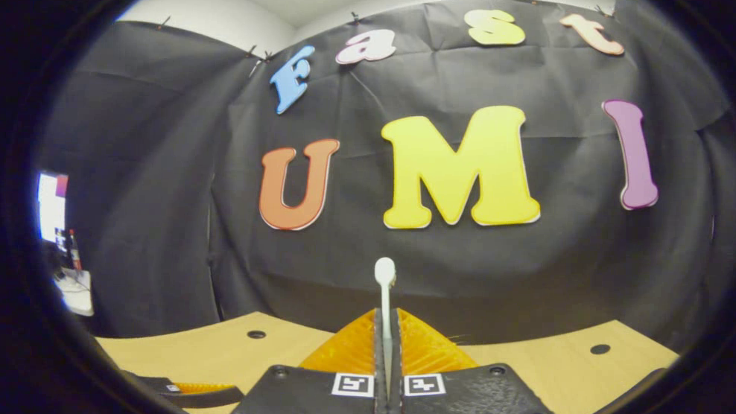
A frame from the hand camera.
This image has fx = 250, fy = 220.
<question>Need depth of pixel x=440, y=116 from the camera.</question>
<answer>21.9 inches.</answer>
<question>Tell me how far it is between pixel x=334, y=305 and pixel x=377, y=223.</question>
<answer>11.1 inches.</answer>
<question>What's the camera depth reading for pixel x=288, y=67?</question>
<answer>35.6 inches.</answer>
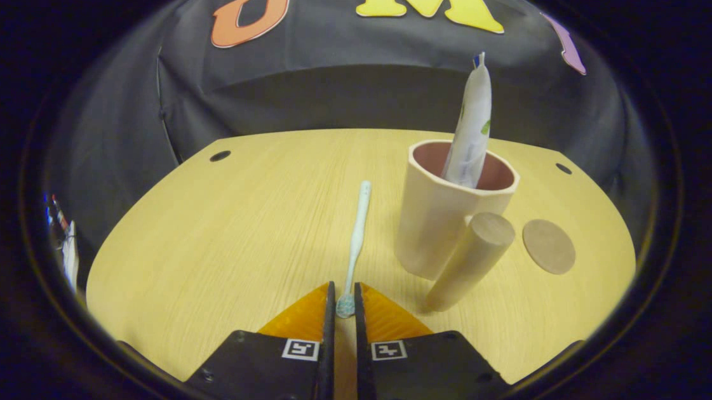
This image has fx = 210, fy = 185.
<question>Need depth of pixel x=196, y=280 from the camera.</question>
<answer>5.7 inches.</answer>
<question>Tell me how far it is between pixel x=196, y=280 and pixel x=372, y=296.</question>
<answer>6.9 inches.</answer>
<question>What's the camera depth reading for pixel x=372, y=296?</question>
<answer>4.8 inches.</answer>
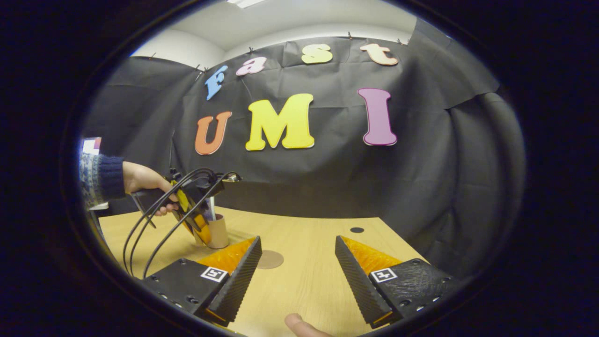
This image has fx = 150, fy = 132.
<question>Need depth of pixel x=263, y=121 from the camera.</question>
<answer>28.8 inches.</answer>
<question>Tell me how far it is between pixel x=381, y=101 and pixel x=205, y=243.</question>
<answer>34.9 inches.</answer>
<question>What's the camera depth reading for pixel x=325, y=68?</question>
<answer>25.6 inches.</answer>
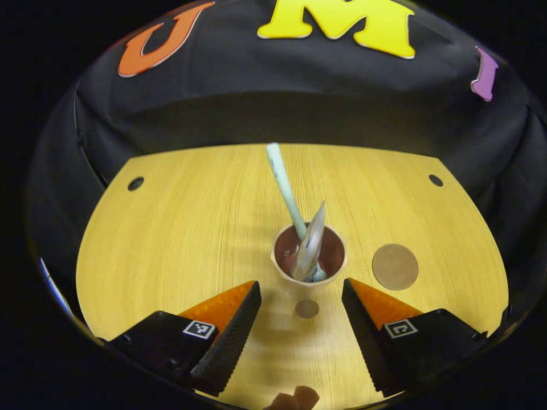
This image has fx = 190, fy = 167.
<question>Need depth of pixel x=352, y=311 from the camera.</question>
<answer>4.0 inches.</answer>
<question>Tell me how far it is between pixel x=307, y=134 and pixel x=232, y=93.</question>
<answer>8.7 inches.</answer>
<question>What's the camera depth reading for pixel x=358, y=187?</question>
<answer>13.2 inches.</answer>
